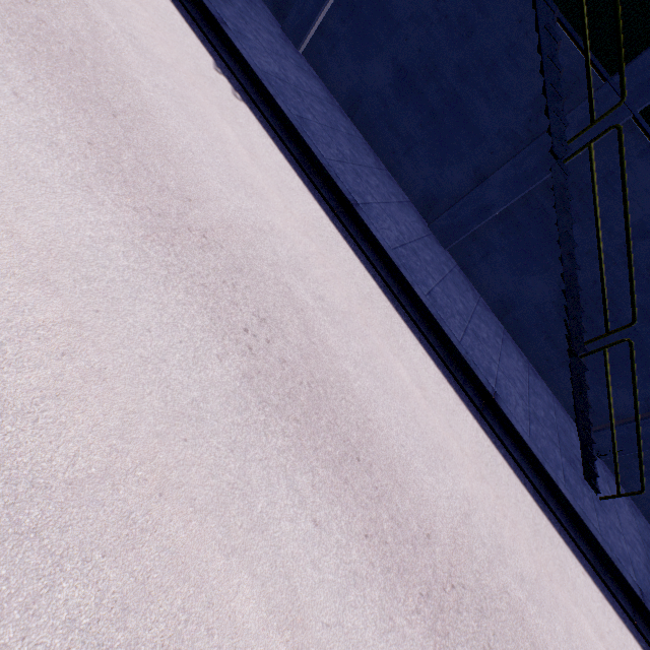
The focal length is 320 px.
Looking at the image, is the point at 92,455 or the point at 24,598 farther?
the point at 92,455

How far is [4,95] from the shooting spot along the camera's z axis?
10.1 feet

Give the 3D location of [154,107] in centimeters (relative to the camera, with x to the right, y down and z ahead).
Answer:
(-237, -303, 452)

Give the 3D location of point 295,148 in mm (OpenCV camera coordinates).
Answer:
(-633, -3723, 6867)

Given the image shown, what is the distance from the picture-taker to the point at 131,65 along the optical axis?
4.64m

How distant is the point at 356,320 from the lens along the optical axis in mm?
5227

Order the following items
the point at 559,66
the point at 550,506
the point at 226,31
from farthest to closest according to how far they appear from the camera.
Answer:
the point at 226,31 > the point at 550,506 > the point at 559,66

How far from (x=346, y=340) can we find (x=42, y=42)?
16.7 feet

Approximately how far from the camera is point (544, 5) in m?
5.79

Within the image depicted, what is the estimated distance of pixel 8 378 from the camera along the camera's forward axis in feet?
6.86

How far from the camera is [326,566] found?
2863 mm

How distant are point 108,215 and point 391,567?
450 centimetres

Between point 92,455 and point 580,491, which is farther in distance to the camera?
point 580,491

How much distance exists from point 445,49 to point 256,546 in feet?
38.5

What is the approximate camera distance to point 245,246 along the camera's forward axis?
4.31 metres

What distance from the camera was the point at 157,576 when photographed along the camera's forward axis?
2.09 m

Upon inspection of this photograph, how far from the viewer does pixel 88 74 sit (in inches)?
156

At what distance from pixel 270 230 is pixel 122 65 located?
2.96m

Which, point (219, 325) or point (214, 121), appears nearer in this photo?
point (219, 325)

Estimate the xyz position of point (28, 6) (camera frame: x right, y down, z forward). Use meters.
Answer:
(-3.53, -3.80, 3.88)

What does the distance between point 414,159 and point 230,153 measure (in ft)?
22.5

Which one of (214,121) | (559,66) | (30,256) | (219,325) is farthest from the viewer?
(559,66)

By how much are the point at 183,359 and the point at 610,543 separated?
9.54 m
